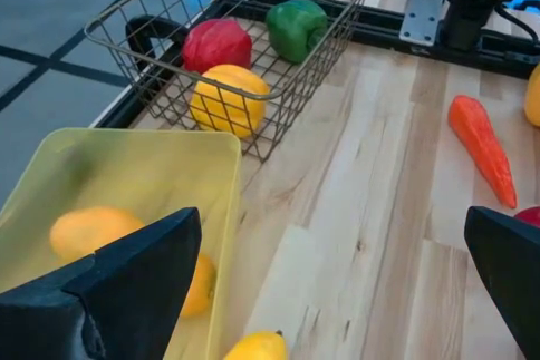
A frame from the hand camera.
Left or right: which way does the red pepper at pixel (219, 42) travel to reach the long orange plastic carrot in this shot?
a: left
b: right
b: right
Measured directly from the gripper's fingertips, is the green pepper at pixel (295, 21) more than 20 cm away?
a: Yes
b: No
a: Yes
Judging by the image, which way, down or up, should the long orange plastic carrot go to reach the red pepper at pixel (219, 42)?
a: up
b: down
a: up
